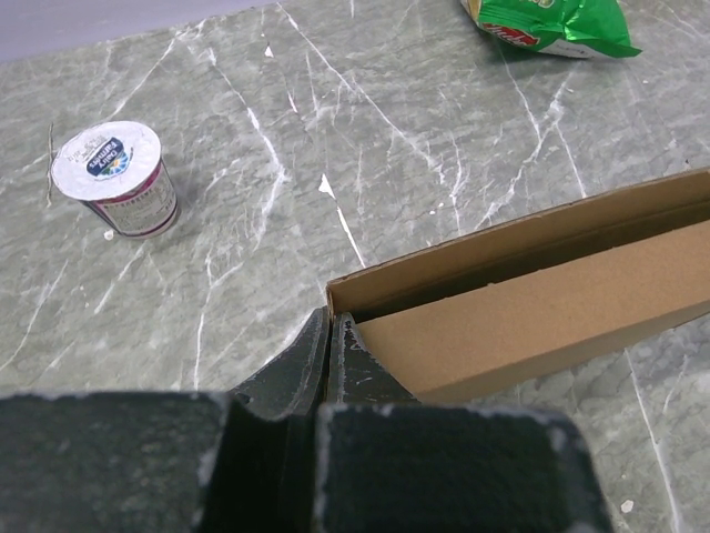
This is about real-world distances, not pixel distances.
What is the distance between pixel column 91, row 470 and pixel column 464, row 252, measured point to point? Somewhere around 148 millimetres.
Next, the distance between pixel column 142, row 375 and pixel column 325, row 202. Roughly 184 millimetres in a straight line.
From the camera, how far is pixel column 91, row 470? About 31 millimetres from the camera.
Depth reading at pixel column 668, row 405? It's about 269 millimetres away.
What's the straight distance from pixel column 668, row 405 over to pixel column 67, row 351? Around 397 millimetres.
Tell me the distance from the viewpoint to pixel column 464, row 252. Estimated at 164 millimetres.
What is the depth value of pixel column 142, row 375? Maybe 286 millimetres.
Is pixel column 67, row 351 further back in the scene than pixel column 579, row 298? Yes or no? Yes
